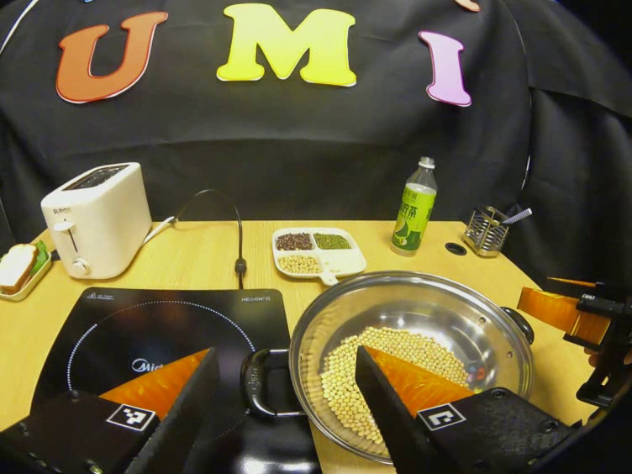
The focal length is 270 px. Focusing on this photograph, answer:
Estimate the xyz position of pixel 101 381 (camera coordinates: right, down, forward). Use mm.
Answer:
(-181, 144, 142)

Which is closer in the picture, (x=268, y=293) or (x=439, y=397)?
(x=439, y=397)

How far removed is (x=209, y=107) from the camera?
1.612 feet

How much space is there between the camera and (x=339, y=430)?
153 mm

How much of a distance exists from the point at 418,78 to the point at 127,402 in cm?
80.9

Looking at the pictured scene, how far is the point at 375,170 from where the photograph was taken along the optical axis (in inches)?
26.43

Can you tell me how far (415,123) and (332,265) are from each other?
510mm

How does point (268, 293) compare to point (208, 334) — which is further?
point (268, 293)

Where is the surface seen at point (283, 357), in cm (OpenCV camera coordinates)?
(-2.7, 12.3, 21.9)

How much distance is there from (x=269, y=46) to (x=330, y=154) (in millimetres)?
335

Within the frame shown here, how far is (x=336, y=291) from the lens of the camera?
0.263 metres

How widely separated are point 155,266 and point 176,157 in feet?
1.025

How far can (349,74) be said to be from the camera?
0.523 m

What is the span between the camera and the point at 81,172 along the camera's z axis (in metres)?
0.454

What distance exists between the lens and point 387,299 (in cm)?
28.7

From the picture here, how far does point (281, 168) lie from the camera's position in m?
0.611

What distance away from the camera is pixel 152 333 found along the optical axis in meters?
0.213

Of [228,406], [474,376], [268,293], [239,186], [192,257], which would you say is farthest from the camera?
[239,186]

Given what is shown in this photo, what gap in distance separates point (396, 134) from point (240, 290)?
57.6cm

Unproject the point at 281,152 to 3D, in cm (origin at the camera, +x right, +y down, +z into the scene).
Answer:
(-7.6, -22.2, 59.0)

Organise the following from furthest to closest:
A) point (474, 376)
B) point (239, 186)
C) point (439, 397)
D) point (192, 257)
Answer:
point (239, 186), point (192, 257), point (474, 376), point (439, 397)

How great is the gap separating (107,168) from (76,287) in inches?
10.16
